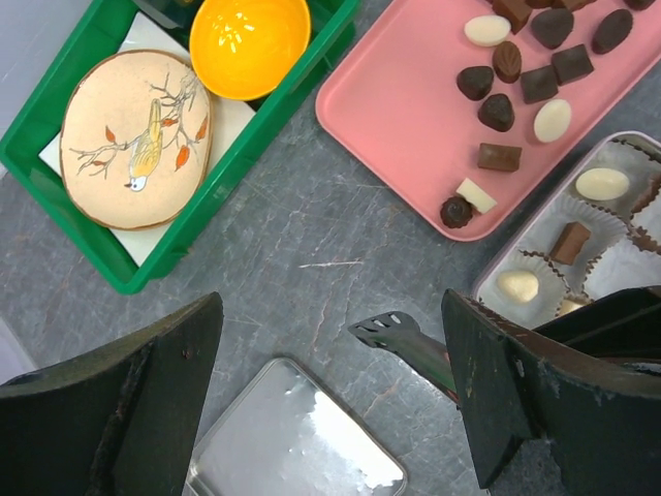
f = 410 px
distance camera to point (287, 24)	400 millimeters
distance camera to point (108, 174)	458 millimeters
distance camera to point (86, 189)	456 millimeters
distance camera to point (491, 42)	368 millimeters
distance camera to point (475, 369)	114 millimeters
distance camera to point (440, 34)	390 millimeters
